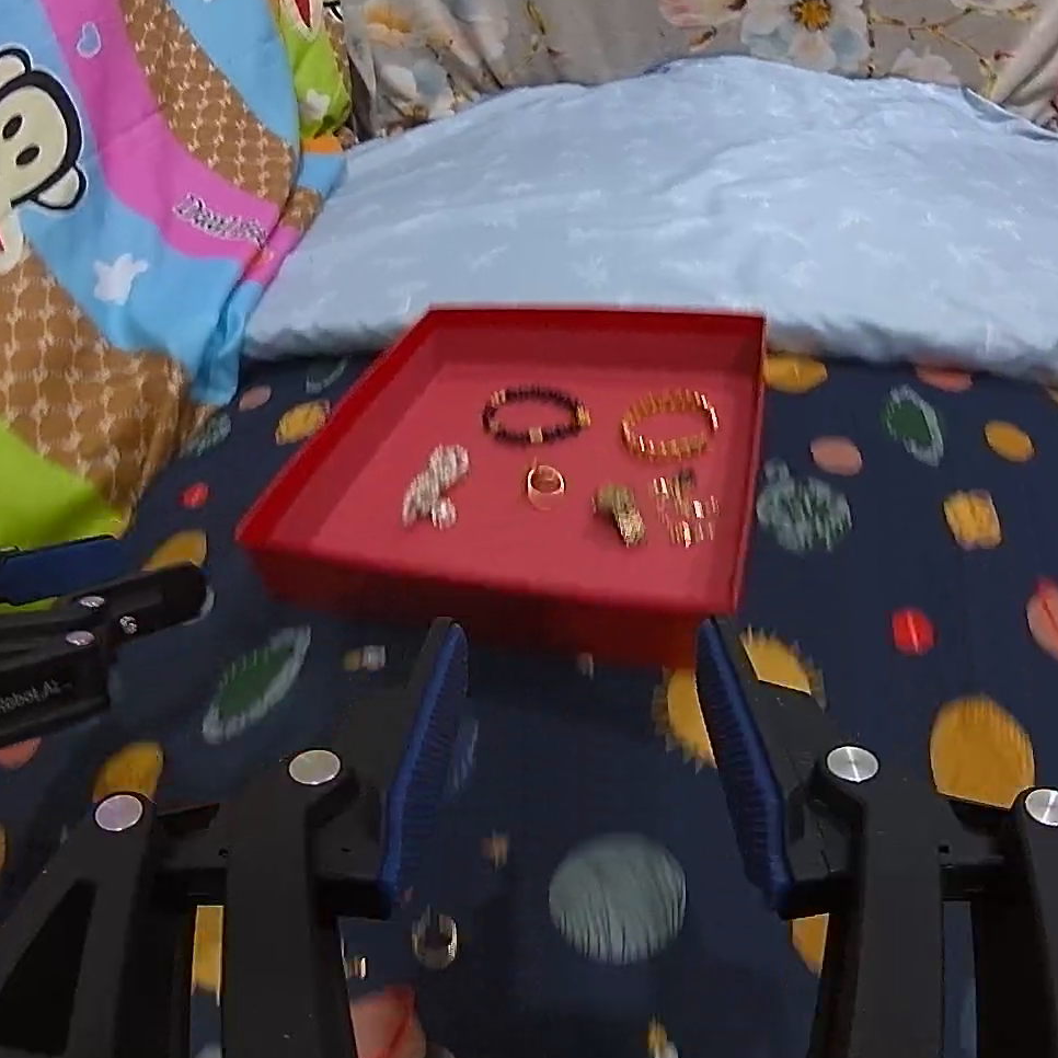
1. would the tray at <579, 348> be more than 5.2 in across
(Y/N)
Y
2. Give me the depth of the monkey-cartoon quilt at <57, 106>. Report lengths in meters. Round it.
The camera is 0.43 m from the monkey-cartoon quilt at <57, 106>.
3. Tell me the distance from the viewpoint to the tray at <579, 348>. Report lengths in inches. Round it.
The tray at <579, 348> sits about 18 in away.
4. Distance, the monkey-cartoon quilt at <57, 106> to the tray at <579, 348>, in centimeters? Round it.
They're about 56 cm apart.
